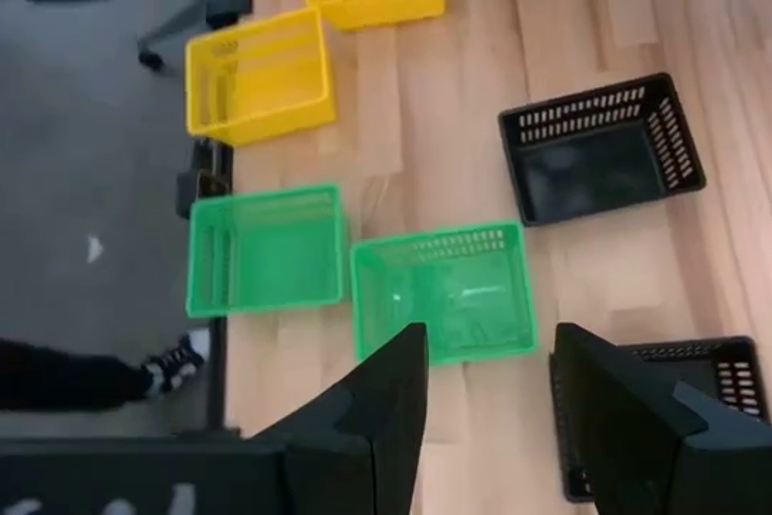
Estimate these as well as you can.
Would it be wrong to say the green basket at (268, 236) is in the right half of the picture?
yes
To centre the black basket at (602, 156) in view, should the wrist camera pan left or right?
right
If a hook dragged the green basket at (268, 236) horizontally until it reached the nearer side edge of the picture, would it move right or left?
left
